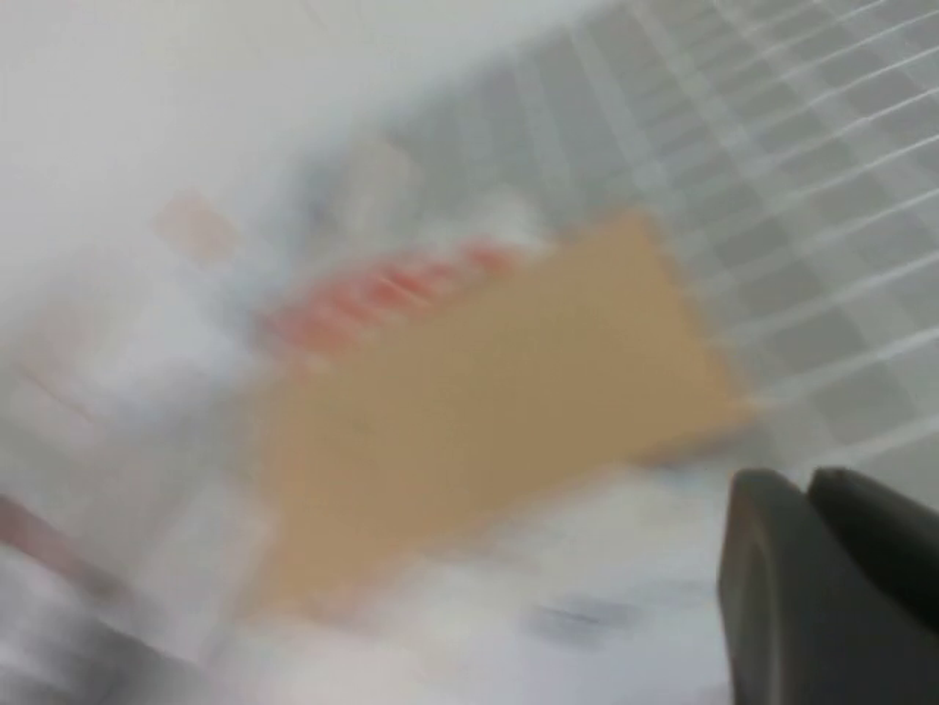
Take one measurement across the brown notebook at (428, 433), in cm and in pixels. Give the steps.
True size ~ 19.1 cm
Endpoints: (271, 503), (696, 314)
Size in pixels = sqrt((696 - 271)**2 + (503 - 314)**2) = 465 px
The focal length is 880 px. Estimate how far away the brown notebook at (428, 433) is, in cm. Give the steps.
Depth = focal length * true size / size in pixels = 880 * 19.1 / 465 = 36.1 cm
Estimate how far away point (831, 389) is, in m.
0.31
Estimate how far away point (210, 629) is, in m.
0.39
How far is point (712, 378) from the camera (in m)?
0.29
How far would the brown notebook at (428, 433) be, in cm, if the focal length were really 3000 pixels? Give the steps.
Depth = focal length * true size / size in pixels = 3000 * 19.1 / 465 = 123.2 cm
